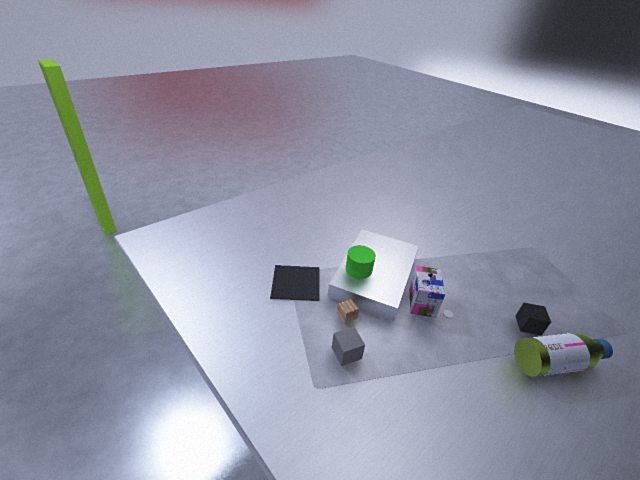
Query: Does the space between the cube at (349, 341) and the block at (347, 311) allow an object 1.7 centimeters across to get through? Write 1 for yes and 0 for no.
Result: 1
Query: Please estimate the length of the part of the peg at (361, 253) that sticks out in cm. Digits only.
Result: 3.8
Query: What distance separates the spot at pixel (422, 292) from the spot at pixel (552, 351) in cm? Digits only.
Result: 20.0
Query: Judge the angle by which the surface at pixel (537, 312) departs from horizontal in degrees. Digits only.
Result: 0
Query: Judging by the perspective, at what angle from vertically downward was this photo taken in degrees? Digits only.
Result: 53
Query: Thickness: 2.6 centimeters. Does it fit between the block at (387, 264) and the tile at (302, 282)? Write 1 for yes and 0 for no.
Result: 0
